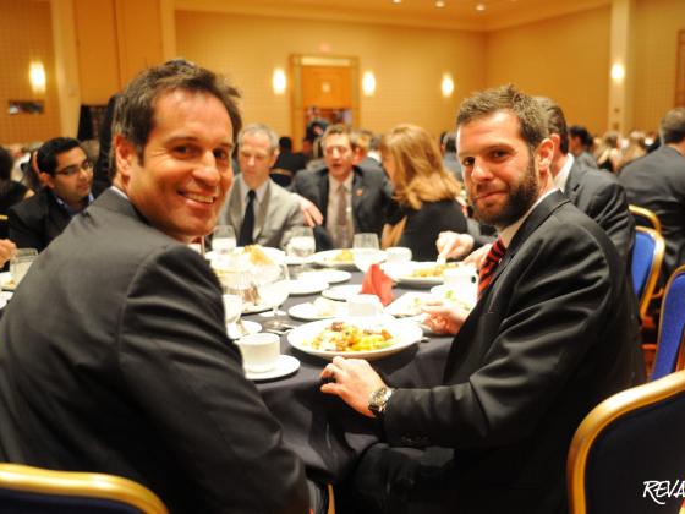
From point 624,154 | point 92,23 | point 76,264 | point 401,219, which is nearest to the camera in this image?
point 76,264

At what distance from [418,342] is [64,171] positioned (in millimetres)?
2444

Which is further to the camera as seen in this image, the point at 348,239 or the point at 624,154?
the point at 624,154

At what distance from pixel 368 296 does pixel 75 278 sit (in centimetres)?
116

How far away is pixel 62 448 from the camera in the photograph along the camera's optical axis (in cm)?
97

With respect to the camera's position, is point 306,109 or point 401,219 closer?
point 401,219

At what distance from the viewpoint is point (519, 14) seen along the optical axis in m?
13.8

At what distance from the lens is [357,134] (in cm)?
605

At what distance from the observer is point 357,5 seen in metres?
13.0

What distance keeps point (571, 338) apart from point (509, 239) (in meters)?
0.46

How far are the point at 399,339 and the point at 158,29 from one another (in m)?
10.4

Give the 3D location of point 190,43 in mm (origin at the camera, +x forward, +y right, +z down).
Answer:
(12113, -2788, -3911)

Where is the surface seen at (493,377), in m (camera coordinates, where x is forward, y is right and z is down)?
(1.36, 0.31, 0.25)

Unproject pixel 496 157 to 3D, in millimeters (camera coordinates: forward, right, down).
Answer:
(1676, 393, -255)

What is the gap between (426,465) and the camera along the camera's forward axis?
160 cm

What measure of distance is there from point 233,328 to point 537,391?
935 mm

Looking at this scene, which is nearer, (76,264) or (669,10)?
(76,264)

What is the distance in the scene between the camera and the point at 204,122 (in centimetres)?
120

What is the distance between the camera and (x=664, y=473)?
1.22 meters

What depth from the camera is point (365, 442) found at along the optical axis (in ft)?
5.79

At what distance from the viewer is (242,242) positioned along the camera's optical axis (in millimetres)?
3889

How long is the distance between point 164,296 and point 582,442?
74 cm

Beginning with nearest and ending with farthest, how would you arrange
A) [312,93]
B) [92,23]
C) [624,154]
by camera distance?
[624,154]
[92,23]
[312,93]
